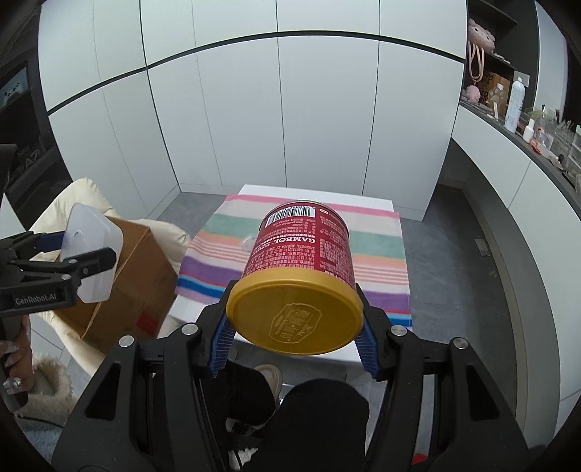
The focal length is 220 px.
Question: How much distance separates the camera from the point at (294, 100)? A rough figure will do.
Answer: About 100 cm.

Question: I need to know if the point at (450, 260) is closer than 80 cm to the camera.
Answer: No.

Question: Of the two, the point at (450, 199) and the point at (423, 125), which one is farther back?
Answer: The point at (450, 199).

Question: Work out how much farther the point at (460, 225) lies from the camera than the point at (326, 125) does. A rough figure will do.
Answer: About 19 cm.

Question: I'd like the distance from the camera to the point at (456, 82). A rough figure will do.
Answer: About 67 cm.

